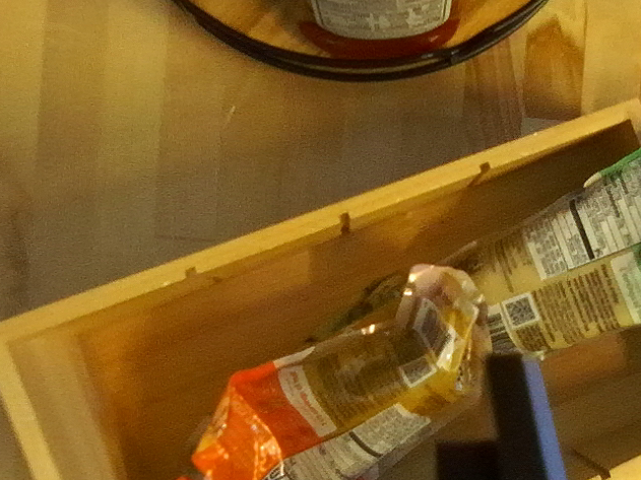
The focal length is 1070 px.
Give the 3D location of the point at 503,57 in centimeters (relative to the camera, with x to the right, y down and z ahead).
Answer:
(8.8, -8.6, 50.9)

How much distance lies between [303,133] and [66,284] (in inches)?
5.15

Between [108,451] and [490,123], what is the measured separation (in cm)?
23.0

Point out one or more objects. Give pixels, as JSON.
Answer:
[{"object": "round wire-rimmed tray", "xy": [343, 69]}]

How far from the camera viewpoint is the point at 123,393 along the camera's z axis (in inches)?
19.39

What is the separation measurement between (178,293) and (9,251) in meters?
0.094

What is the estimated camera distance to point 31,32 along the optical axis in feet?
1.692

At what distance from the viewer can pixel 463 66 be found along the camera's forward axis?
1.672 ft

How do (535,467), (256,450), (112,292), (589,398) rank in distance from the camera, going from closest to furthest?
(535,467), (112,292), (256,450), (589,398)

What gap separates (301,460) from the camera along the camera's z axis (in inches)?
17.18

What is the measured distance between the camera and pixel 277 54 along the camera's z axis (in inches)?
18.94

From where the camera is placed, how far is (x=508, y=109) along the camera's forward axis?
0.507 m

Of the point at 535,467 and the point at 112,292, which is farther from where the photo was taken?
the point at 112,292

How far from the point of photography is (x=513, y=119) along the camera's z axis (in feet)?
1.664

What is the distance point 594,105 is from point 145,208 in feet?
0.715

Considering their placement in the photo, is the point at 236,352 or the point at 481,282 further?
the point at 236,352

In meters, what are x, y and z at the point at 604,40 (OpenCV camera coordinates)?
(0.136, -0.095, 0.508)

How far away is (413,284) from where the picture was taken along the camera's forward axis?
432 millimetres
